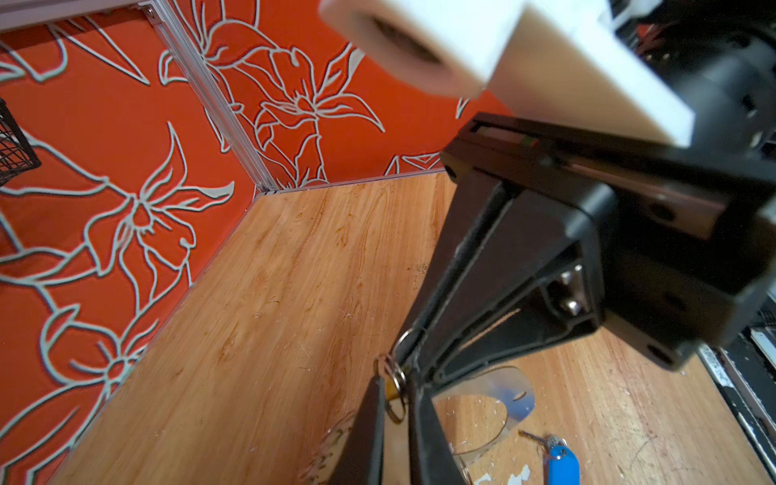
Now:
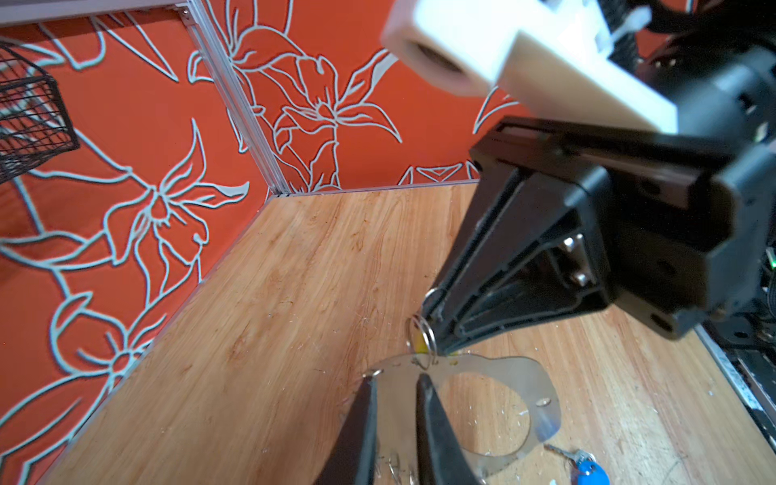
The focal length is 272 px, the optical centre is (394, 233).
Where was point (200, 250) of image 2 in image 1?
[188, 254]
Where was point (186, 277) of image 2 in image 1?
[175, 282]
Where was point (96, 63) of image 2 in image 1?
[59, 73]
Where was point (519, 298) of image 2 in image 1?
moved
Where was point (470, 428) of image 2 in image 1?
[448, 418]
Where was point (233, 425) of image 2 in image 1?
[223, 426]
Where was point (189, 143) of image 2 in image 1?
[167, 147]
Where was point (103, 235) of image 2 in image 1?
[85, 248]
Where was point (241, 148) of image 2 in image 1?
[223, 148]
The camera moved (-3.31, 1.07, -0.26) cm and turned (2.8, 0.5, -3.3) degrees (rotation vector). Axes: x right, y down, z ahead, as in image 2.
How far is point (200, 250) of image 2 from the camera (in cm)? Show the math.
Match in image 1: (188, 254)
Lens distortion: small
Without the rotation = (188, 254) rotated by (-2.8, -0.5, 3.3) degrees = (182, 255)
Disparity in x = 182 - 200 = -18 px
Pixels from centre = 182 - 394 = -212 px
Depth = (focal length × move right - pixels from centre × move ahead) / disparity = (272 × (-3.31) - (-212) × (-0.26)) / (-18) = (-900.32 - 55.12) / (-18) = -955.44 / (-18) = 53.1 cm
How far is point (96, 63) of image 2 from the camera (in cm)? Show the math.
Match in image 1: (59, 73)
Lens distortion: small, but non-square pixels can throw off triangulation
Depth by eye ≈ 39.2 cm
